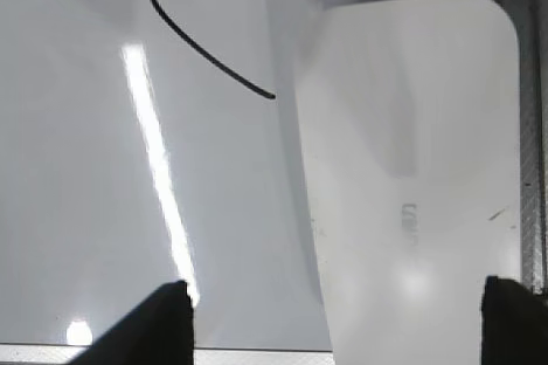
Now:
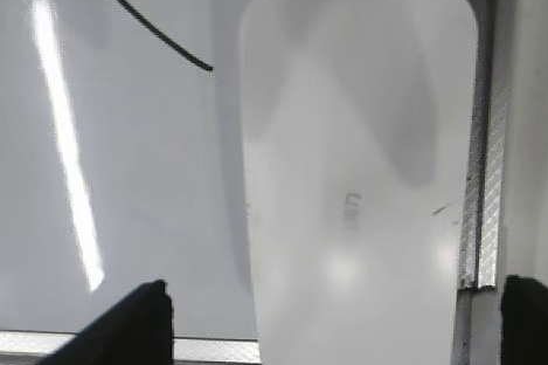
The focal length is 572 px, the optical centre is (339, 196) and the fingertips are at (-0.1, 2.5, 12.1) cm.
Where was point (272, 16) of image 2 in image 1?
[322, 44]
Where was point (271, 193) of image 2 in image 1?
[333, 207]
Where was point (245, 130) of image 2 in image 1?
[305, 150]
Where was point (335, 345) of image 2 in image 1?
[407, 352]
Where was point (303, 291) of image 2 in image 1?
[375, 303]
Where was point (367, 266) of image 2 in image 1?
[431, 273]
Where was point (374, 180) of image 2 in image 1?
[429, 190]
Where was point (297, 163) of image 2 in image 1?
[354, 177]
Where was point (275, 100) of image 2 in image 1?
[329, 120]
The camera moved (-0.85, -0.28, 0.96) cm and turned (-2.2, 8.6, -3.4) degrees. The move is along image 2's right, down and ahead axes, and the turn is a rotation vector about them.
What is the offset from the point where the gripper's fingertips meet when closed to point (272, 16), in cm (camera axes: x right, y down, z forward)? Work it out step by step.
Match in image 1: (322, 44)
Lens distortion: small
Corrected for the turn = (322, 44) rotated by (2.2, -8.6, 3.4) degrees = (244, 14)
Parallax in x = 244 - 272 = -28 px
Pixels from centre = 244 - 339 = -95 px
Depth = (focal length * move right - pixels from centre * move ahead) / parallax = (572 * (-0.85) - (-95) * 0.96) / (-28) = (-486.2 - (-91.2)) / (-28) = -395 / (-28) = 14.1 cm
Right of the camera = (x - centre x) * depth / focal length = (272 - 339) * 14.1 / 572 = -1.7 cm
Down from the camera = (y - centre y) * depth / focal length = (16 - 196) * 14.1 / 572 = -4.4 cm
From the fingertips = (right, down, depth) - fingertips = (-1.7, -4.4, 14.1) - (-0.1, 2.5, 12.1) = (-1.6, -6.9, 2.0) cm
Is that point where the fingertips would close? no
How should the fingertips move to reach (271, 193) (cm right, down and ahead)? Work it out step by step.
Match in image 1: (333, 207)
Lens distortion: small
Corrected for the turn = (333, 207) rotated by (2.2, -8.6, 3.4) degrees = (246, 182)
Parallax in x = 246 - 271 = -25 px
Pixels from centre = 246 - 339 = -93 px
Depth = (focal length * move right - pixels from centre * move ahead) / parallax = (572 * (-0.85) - (-93) * 0.96) / (-25) = (-486.2 - (-89.28)) / (-25) = -396.92 / (-25) = 15.9 cm
Right of the camera = (x - centre x) * depth / focal length = (271 - 339) * 15.9 / 572 = -1.9 cm
Down from the camera = (y - centre y) * depth / focal length = (193 - 196) * 15.9 / 572 = -0.1 cm
From the fingertips = (right, down, depth) - fingertips = (-1.9, -0.1, 15.9) - (-0.1, 2.5, 12.1) = (-1.8, -2.6, 3.8) cm
Is that point where the fingertips would close? no
